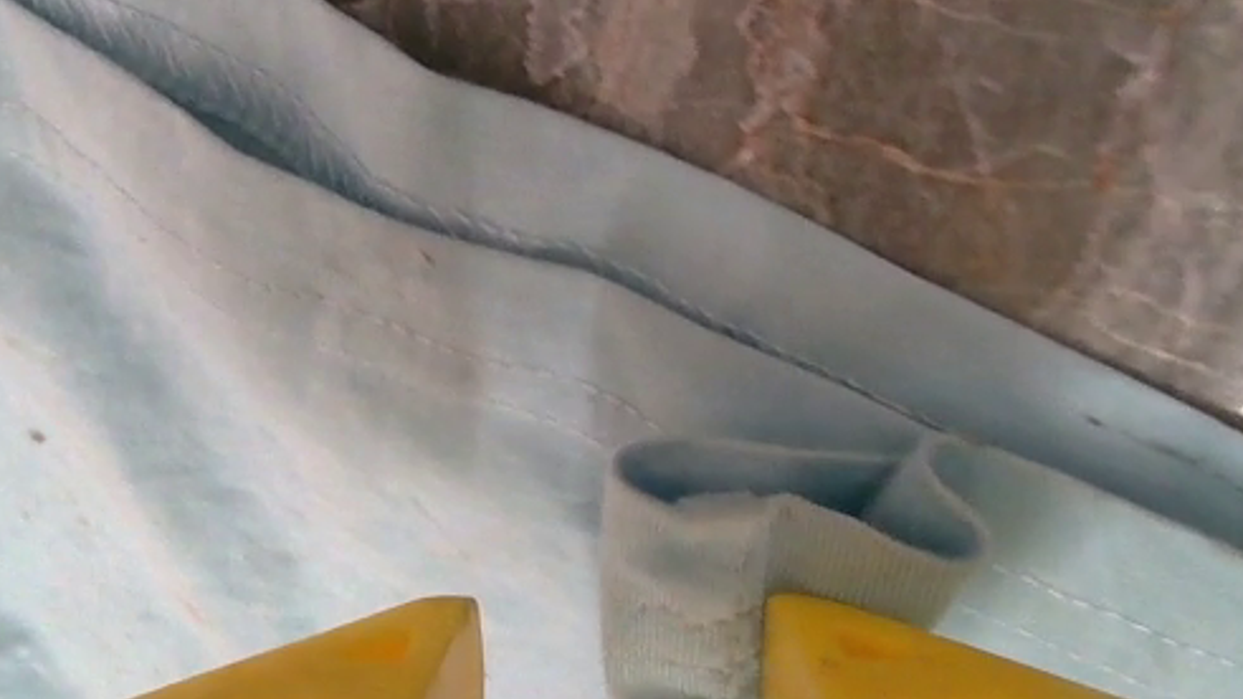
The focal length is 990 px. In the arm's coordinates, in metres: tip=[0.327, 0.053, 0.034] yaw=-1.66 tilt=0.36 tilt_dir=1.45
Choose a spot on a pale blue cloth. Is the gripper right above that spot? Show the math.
Pale blue cloth: at (229, 330)
Going straight down, the gripper lands at: (634, 616)
Gap right in the image ≈ -0.054 m
Gap up in the image ≈ 0.016 m
Image right, in the arm's axes = (cos(yaw), sin(yaw)) = (cos(-1.66), sin(-1.66)) = (-0.089, -0.996)
Image up, in the arm's axes = (-sin(yaw), cos(yaw)) = (0.996, -0.089)
Move = gap right * image right + gap up * image up = -0.054 * (-0.089, -0.996) + 0.016 * (0.996, -0.089) = (0.021, 0.052) m
Goal = tip + move = (0.327, 0.053) + (0.021, 0.052) = (0.348, 0.105) m
Length of the move = sqrt(0.021^2 + 0.052^2) = 0.056 m
Lined up (within 0.02 m)? 0.056 >= 0.02, so no
